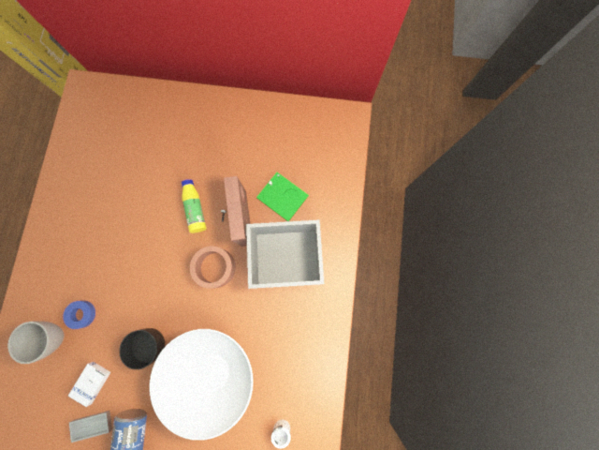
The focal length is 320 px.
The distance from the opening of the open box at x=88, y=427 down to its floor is 0.011 meters.
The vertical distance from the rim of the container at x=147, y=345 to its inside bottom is 0.048 meters.
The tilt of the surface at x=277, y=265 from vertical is 90°.
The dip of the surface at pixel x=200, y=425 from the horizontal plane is 53°.
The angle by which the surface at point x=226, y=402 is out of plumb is 45°.
